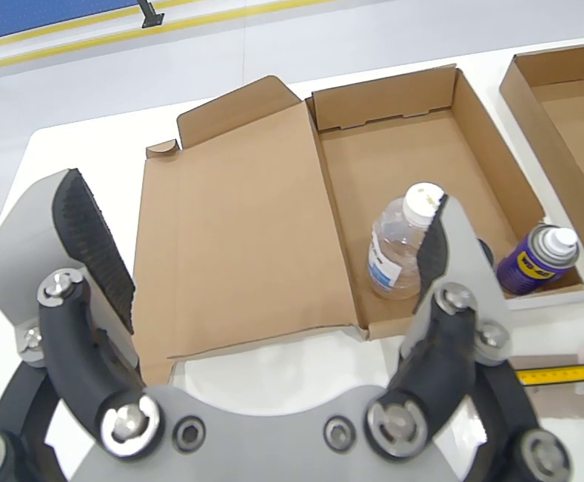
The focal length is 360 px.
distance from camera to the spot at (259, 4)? The depth is 2026 millimeters.
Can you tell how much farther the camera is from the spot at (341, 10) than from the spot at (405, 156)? Close to 1413 millimeters.
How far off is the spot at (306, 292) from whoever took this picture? The depth is 380 millimeters.
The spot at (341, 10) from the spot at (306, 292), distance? Estimated: 2089 millimeters.
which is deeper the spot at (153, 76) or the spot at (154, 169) Probably the spot at (153, 76).
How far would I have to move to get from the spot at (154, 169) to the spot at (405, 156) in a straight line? It's about 375 millimeters.
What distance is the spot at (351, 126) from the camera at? Somewhere near 522 millimeters.
